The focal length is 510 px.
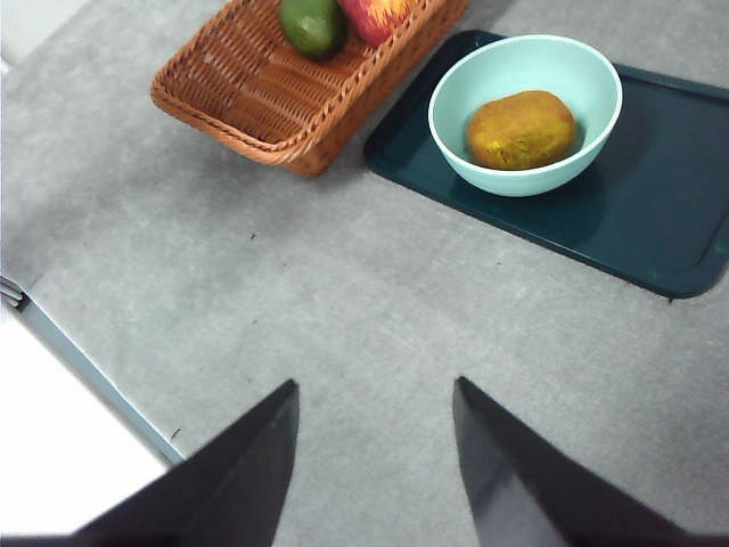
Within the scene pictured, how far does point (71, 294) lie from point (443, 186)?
0.33 metres

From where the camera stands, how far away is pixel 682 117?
36.0 centimetres

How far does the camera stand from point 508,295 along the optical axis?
1.107 feet

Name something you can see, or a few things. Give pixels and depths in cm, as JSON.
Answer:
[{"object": "teal bowl", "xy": [461, 133], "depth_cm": 37.3}, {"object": "tray", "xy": [649, 217], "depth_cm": 33.3}, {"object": "brownish-orange fruit", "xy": [522, 129], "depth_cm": 33.8}]

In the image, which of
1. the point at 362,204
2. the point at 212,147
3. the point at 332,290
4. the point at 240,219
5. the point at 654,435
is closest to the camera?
the point at 654,435

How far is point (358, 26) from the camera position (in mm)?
446

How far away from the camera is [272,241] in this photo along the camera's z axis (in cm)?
41.2

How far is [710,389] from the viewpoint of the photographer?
28.1 centimetres

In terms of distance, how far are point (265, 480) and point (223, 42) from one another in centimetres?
47.3

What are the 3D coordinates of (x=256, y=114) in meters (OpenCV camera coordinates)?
(-0.108, -0.146, 0.476)

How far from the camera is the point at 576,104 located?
1.185 ft

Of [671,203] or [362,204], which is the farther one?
[362,204]

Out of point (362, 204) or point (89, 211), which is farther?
point (89, 211)

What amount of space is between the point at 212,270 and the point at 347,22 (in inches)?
9.96

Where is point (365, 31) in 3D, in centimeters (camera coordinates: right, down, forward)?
(-0.7, -20.6, 44.2)

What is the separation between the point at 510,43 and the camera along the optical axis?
1.175 ft

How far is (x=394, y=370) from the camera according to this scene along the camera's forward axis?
33.4 centimetres

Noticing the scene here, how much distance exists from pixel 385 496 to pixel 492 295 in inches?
5.57
